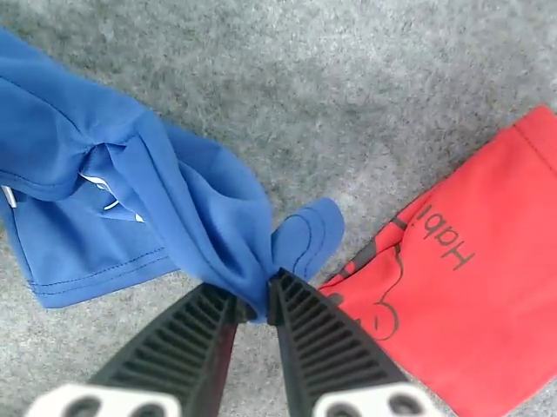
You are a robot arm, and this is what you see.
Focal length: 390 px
The spot at pixel 211,199 lies at roughly 5.1 inches from the camera.
The spot at pixel 28,91 lies at roughly 6.5 inches from the camera.
The spot at pixel 406,155 lies at roughly 9.6 inches from the camera.
The spot at pixel 290,322 lies at roughly 4.1 inches from the camera.
The spot at pixel 130,314 lies at roughly 10.1 inches from the camera.
The spot at pixel 501,111 lies at roughly 9.6 inches from the camera.
The spot at pixel 278,82 appears at a camera distance of 9.0 inches.
